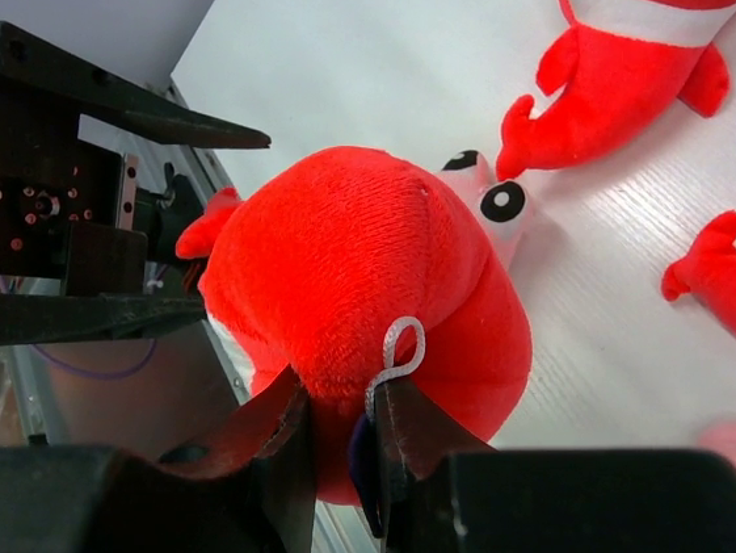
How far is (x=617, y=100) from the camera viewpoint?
1.018 ft

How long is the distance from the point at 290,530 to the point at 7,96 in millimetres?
233

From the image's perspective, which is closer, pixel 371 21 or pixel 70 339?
pixel 70 339

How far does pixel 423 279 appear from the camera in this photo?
118 mm

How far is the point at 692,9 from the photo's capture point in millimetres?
280

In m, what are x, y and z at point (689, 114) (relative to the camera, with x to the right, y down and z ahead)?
(0.206, -0.103, 0.331)

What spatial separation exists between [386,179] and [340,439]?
0.058 meters

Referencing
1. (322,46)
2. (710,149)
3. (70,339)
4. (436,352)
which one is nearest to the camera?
(436,352)

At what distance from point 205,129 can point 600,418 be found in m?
0.299

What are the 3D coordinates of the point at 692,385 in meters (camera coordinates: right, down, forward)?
(0.197, 0.066, 0.311)

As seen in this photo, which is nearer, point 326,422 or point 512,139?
point 326,422

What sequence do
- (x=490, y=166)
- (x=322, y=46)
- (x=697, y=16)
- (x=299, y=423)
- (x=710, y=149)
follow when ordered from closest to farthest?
1. (x=299, y=423)
2. (x=697, y=16)
3. (x=710, y=149)
4. (x=490, y=166)
5. (x=322, y=46)

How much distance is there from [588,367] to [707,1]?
0.222 m

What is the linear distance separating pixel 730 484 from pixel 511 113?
332 millimetres

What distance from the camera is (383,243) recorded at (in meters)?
0.113

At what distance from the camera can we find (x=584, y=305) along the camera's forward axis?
35.5 cm

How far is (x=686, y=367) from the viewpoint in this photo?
0.314 metres

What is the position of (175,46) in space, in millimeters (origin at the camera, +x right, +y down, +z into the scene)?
(-272, -324, 732)

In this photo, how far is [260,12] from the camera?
61.4 centimetres

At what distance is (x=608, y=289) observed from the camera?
1.139 ft

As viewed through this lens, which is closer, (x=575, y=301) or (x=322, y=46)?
(x=575, y=301)

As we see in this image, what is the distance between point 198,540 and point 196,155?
674 millimetres

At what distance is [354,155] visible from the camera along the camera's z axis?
128 mm
